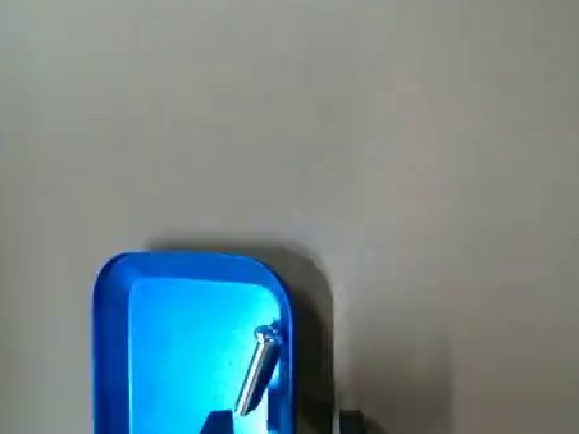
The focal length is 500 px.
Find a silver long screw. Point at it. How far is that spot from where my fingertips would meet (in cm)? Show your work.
Where the fingertips would meet: at (288, 432), depth ~ 15.6 cm
Silver long screw: at (255, 368), depth ~ 16.3 cm
Forward = object depth - fingertip depth = 16.3 - 15.6 = 0.7 cm
Right of the fingertips ~ -1.1 cm
Down from the fingertips ~ -1.9 cm
Distance = sqrt(forward**2 + right**2 + down**2) = sqrt(0.7**2 + (-1.1)**2 + (-1.9)**2) = 2.3 cm
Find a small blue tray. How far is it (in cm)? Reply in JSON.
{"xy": [181, 334], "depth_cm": 18.7}
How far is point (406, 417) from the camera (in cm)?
15.3
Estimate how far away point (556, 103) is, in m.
0.131
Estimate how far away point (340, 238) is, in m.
0.160
